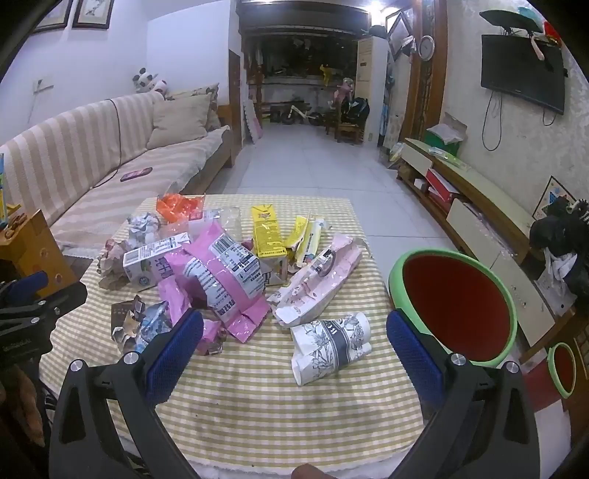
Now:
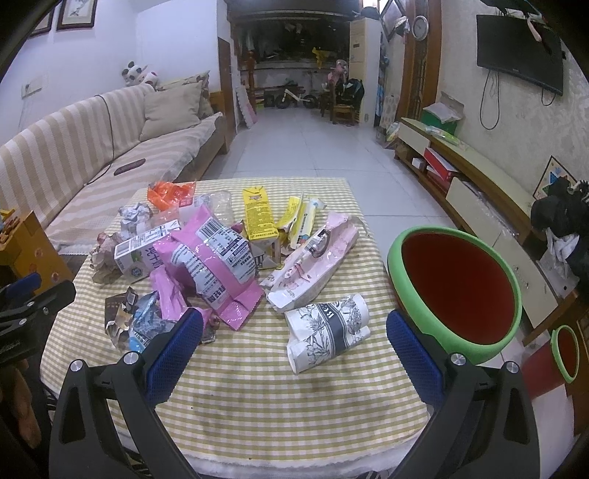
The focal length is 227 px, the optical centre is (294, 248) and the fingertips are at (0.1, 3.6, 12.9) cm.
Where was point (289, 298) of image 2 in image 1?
[296, 314]
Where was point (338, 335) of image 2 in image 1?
[341, 350]
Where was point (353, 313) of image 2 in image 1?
[356, 330]
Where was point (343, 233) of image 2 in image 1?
[347, 254]
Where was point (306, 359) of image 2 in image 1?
[311, 371]
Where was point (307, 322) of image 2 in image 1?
[312, 337]
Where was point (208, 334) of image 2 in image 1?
[215, 345]
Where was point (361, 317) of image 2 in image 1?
[364, 334]
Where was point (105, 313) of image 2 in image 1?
[111, 319]
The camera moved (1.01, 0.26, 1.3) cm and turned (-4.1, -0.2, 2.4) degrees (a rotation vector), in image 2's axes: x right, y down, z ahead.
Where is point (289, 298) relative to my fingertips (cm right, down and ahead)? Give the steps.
Match in image 1: (296, 314)
Lens distortion: small
With the camera's turn undone = (296, 314) rotated by (4.1, 0.2, -2.4) degrees = (299, 297)
Shift in x = 299 − 289 = 10 px
Pixels from centre = 299 − 294 = 5 px
Depth = (focal length × move right − pixels from centre × move ahead) ÷ shift = (227 × 1.01 − 5 × 1.3) ÷ 10 = (229.27 − 6.5) ÷ 10 = 222.77 ÷ 10 = 22.3 cm
Right of the camera = (x − centre x) × depth ÷ focal length = (289 − 294) × 22.3 ÷ 227 = -0.5 cm
Down from the camera = (y − centre y) × depth ÷ focal length = (298 − 248) × 22.3 ÷ 227 = 4.9 cm
From the fingertips = (right, down, depth) − fingertips = (-0.5, 4.9, 22.3) − (0.1, 3.6, 12.9) = (-0.6, 1.3, 9.4) cm
If I closed now, would that point be between the fingertips? no
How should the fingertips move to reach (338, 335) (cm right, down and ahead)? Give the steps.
Match in image 1: (341, 350)
Lens distortion: small
With the camera's turn undone = (341, 350) rotated by (4.1, 0.2, -2.4) degrees = (344, 329)
Shift in x = 344 − 338 = 6 px, too small to triangulate
Depth by eye ≈ 18.7 cm
Right of the camera ≈ 3.8 cm
Down from the camera ≈ 7.7 cm
From the fingertips = (right, down, depth) − fingertips = (3.8, 7.7, 18.7) − (0.1, 3.6, 12.9) = (3.7, 4.1, 5.8) cm
If I closed now, would that point be between the fingertips? no
